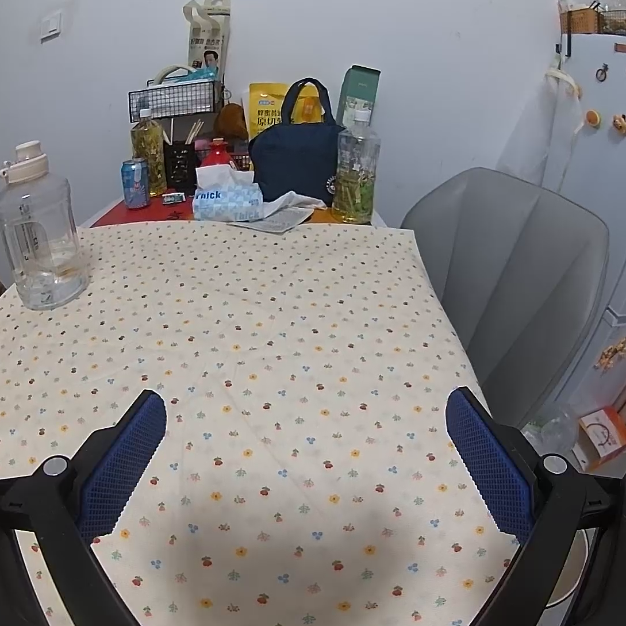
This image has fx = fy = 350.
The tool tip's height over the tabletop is 0.16 meters.
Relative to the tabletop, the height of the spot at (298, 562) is 0.00 meters.
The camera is 0.26 meters above the tabletop.
